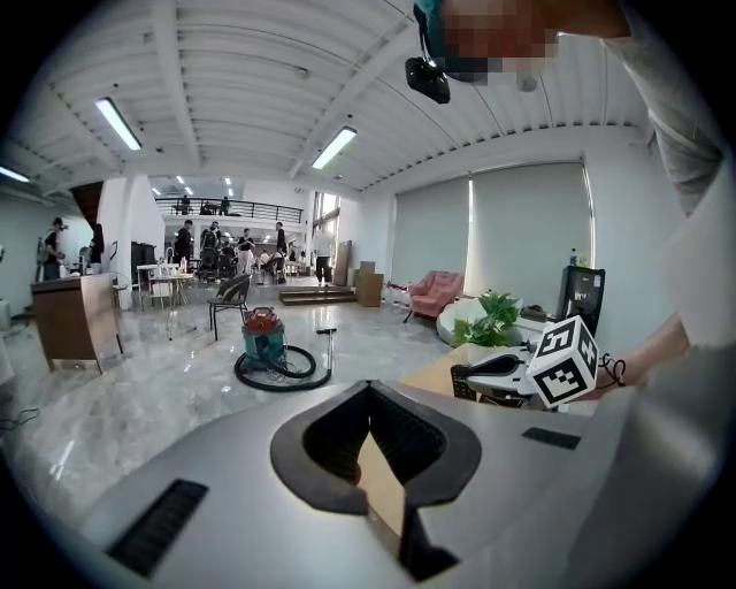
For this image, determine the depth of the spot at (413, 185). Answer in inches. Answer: I'd say 120.1in.
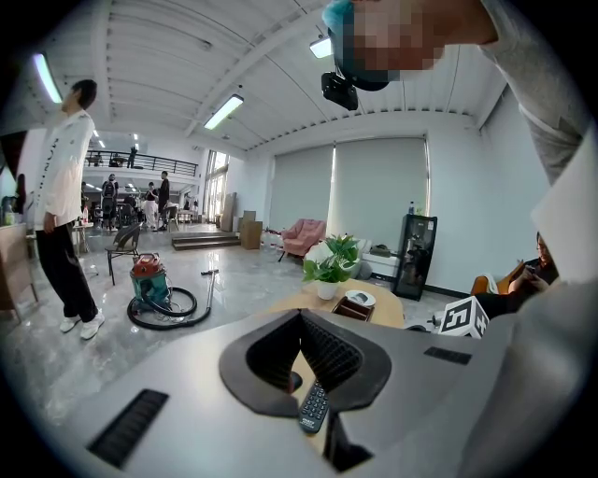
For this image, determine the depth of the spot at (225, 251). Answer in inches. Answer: I'd say 115.0in.
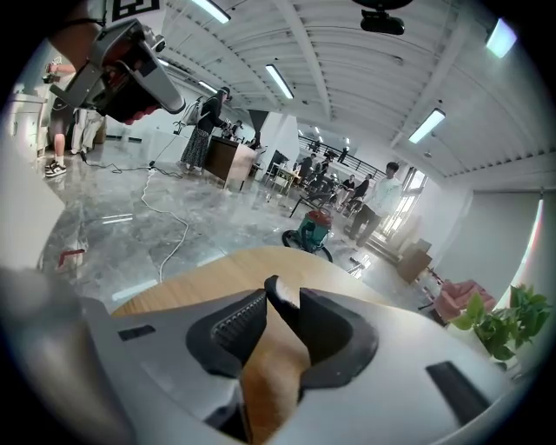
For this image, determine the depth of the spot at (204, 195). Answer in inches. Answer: I'd say 58.3in.
